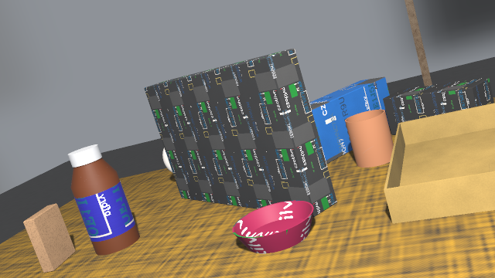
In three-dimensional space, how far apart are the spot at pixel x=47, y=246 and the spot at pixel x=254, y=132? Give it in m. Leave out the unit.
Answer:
0.235
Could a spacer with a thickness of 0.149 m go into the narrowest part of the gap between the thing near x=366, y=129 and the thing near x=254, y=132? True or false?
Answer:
False.
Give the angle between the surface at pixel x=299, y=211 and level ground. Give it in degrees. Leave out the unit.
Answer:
66
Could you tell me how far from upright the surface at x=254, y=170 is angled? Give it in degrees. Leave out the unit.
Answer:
0
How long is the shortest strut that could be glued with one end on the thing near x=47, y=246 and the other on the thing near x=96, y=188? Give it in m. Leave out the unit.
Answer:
0.030
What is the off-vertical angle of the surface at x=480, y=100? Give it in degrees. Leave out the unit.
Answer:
0
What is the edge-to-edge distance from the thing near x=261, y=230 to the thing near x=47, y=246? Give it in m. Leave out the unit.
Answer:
0.202
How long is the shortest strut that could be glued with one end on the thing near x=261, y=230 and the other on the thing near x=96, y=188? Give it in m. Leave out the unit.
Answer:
0.136
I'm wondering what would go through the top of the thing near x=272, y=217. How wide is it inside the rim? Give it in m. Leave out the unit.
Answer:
0.066
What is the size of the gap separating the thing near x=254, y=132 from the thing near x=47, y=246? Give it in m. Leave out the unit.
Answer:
0.138
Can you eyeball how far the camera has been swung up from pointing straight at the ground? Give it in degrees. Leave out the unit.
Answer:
79
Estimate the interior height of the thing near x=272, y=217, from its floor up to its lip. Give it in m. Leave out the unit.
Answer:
0.013
